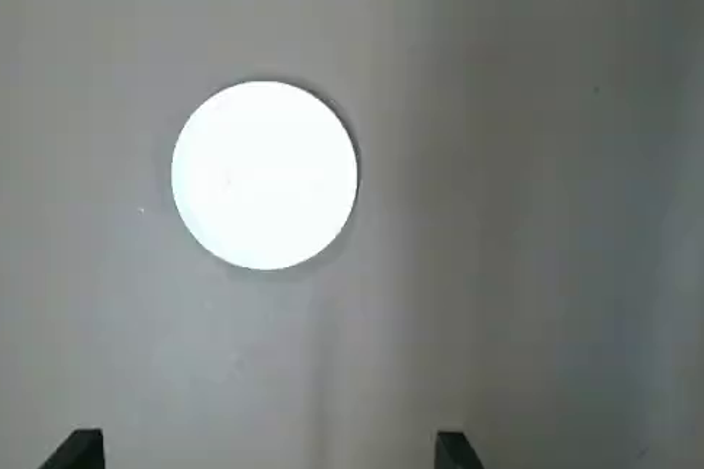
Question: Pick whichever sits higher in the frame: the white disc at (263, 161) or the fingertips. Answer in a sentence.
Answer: In the frame, the white disc at (263, 161) appears higher than the fingertips.

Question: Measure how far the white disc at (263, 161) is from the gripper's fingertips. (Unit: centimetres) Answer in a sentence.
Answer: Distance from the claw tips to the white disc at (263, 161) is estimated at 44.2 centimeters.

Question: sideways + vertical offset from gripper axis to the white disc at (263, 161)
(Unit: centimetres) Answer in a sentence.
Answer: In the gripper frame, pointing the fingers straight at the white disc at (263, 161) calls for a shift of 3.9 centimeters to the left and 9.4 centimeters up.

